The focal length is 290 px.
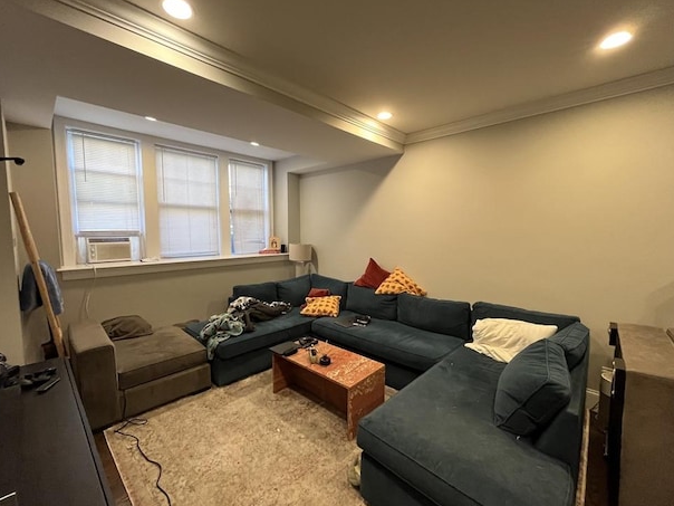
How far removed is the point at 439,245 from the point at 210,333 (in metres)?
2.68

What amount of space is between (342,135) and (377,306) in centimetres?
198

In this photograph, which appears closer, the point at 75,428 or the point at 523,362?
the point at 75,428

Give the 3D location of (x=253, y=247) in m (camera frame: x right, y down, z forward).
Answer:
(-1.41, -0.09, 4.98)

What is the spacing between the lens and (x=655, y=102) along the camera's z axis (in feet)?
7.18

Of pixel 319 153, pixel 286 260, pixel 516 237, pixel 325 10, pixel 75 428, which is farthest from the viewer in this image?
pixel 286 260

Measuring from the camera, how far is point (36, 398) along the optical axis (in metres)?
1.42

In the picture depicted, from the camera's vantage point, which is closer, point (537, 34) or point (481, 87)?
point (537, 34)

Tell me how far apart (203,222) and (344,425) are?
340cm

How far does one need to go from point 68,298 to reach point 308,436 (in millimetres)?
2868

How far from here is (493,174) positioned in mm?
2985

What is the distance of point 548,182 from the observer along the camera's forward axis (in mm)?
2666

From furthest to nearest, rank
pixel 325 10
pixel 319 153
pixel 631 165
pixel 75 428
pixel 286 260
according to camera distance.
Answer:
1. pixel 286 260
2. pixel 319 153
3. pixel 631 165
4. pixel 325 10
5. pixel 75 428

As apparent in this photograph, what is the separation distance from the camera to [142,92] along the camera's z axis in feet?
6.79

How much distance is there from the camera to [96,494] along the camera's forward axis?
90cm

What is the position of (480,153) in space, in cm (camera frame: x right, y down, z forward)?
(149, -103, 306)

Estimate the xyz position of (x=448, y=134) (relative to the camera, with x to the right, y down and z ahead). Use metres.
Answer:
(1.23, -1.31, 3.26)

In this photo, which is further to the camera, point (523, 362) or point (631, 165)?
point (631, 165)

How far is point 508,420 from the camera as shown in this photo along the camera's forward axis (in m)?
1.52

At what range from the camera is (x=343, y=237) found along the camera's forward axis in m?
4.51

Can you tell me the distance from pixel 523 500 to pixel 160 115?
11.1 ft

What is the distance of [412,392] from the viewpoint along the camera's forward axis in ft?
6.22

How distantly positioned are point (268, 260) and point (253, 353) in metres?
2.07
